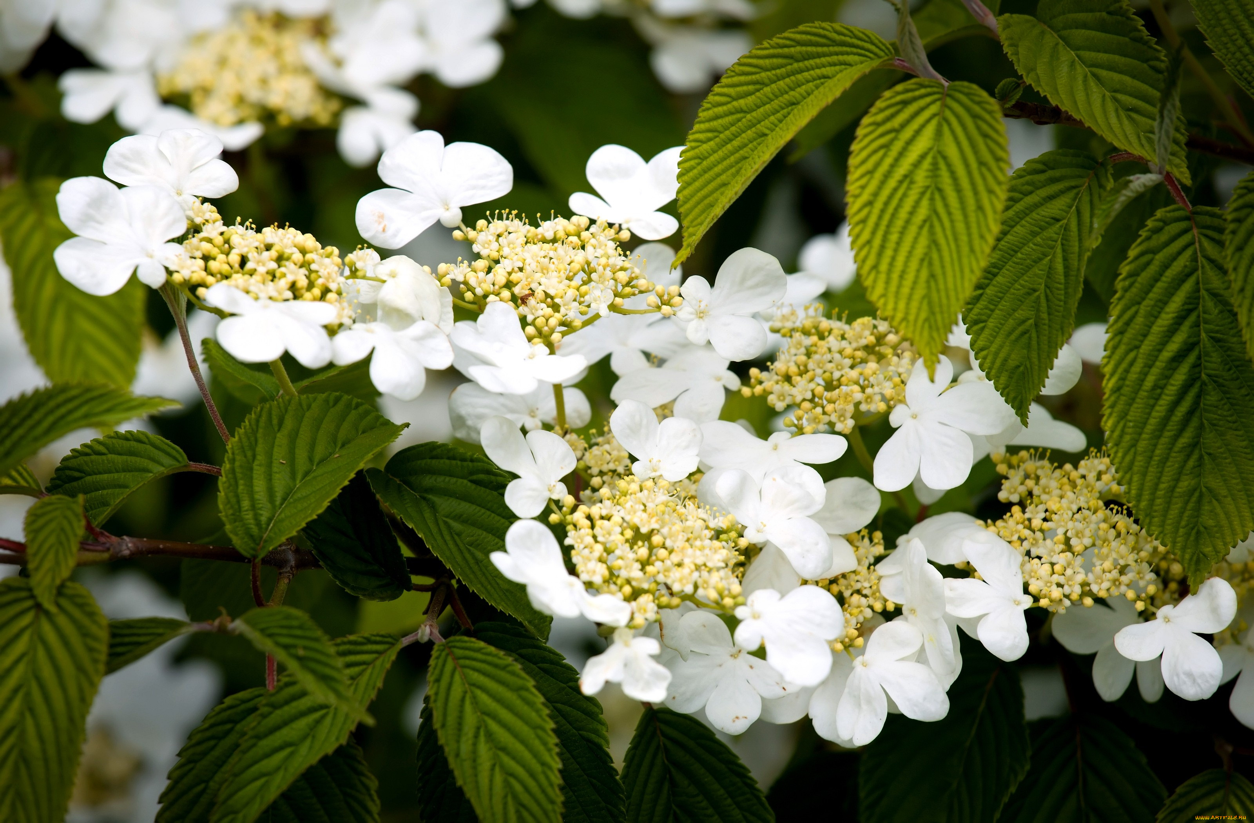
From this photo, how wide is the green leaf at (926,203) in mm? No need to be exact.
Approximately 30 millimeters
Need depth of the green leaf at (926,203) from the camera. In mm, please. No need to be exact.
Approximately 228 millimeters
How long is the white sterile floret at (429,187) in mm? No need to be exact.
Approximately 37 millimeters
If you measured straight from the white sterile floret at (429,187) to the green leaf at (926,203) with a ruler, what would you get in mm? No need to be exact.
Approximately 115 millimeters
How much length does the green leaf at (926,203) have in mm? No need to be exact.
Approximately 54 millimeters
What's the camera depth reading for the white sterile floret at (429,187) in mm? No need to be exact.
Approximately 276 millimeters
